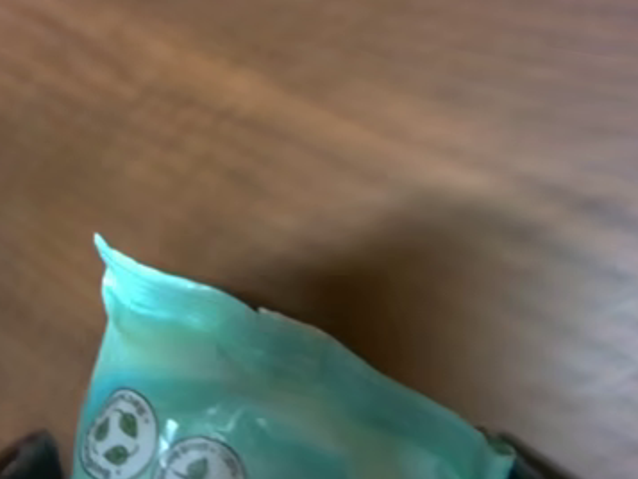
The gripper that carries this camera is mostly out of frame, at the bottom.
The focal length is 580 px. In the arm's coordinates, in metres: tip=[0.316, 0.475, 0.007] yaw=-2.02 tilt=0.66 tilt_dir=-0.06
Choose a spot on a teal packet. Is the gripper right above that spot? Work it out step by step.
Teal packet: at (267, 462)
Spot straight below the gripper: (266, 463)
Error right in the image ≈ 0.006 m
Error up in the image ≈ 0.004 m
Image right, in the arm's axes = (cos(yaw), sin(yaw)) = (cos(-2.02), sin(-2.02)) = (-0.434, -0.901)
Image up, in the arm's axes = (-sin(yaw), cos(yaw)) = (0.901, -0.434)
Move = error right × image right + error up × image up = 0.006 × (-0.434, -0.901) + 0.004 × (0.901, -0.434) = (0.001, -0.007) m
New position = tip + move = (0.316, 0.475) + (0.001, -0.007) = (0.317, 0.468) m
Length of the move = √(0.001² + (-0.007)²) = 0.007 m
Lined up (within 0.02 m)? 0.007 < 0.02, so yes
